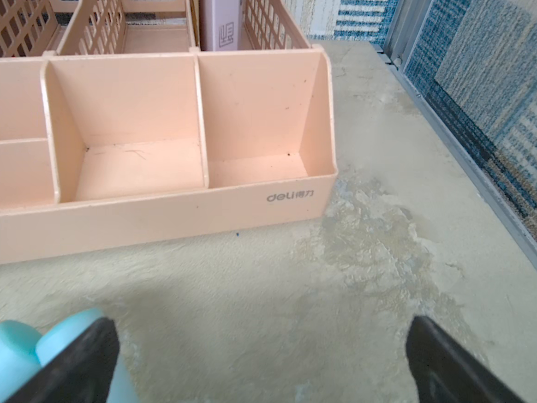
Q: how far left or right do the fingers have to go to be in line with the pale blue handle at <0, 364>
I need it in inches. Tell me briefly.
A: 4.0 in left, approximately.
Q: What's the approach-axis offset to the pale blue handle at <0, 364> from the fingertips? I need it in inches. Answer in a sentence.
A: It's 0.5 in.
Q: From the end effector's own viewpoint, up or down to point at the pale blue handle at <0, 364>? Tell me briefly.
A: Down, toward the pale blue handle at <0, 364>.
